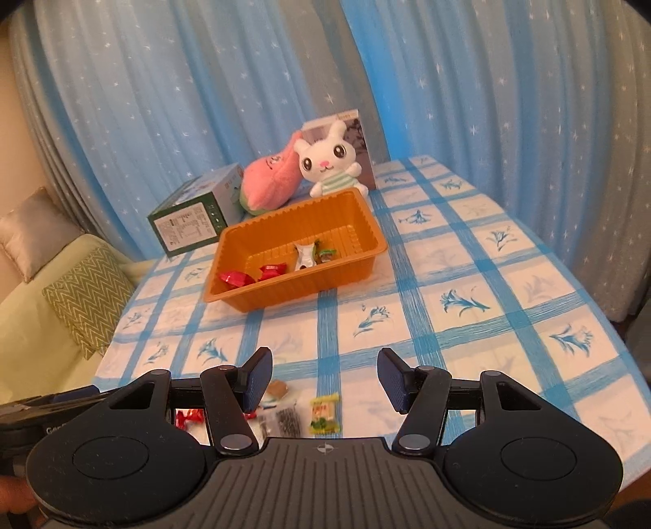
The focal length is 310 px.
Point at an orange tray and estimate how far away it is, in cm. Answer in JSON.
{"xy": [285, 295], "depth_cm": 44.6}
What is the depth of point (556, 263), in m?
0.347
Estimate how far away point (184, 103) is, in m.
0.810
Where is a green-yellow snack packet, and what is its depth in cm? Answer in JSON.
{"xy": [324, 415], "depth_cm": 28.4}
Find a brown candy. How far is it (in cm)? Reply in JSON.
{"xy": [278, 389], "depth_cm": 32.5}
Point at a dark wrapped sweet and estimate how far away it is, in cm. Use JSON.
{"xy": [287, 421], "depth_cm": 28.1}
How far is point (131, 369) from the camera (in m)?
0.429
